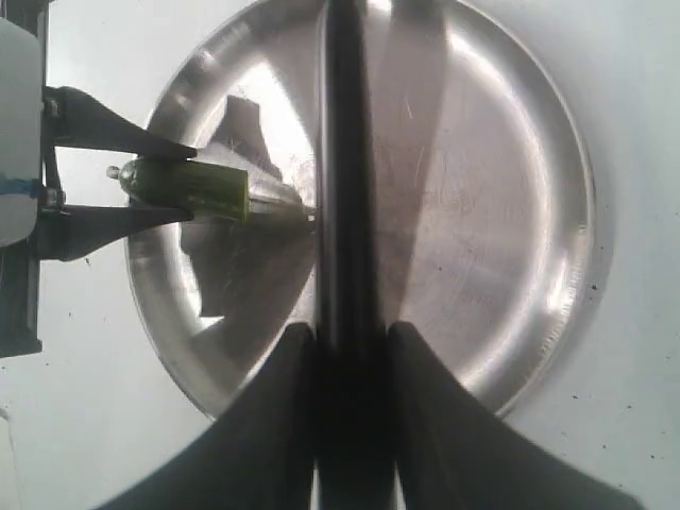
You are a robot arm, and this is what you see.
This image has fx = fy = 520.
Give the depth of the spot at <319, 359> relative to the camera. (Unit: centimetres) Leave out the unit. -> 10.5
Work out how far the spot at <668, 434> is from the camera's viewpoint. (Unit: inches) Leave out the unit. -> 9.2
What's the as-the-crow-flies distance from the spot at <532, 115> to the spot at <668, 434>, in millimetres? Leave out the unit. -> 160
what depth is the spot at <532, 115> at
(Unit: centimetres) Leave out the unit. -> 26.6
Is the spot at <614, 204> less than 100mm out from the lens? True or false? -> False
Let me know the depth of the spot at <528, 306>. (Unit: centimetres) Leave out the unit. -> 26.0
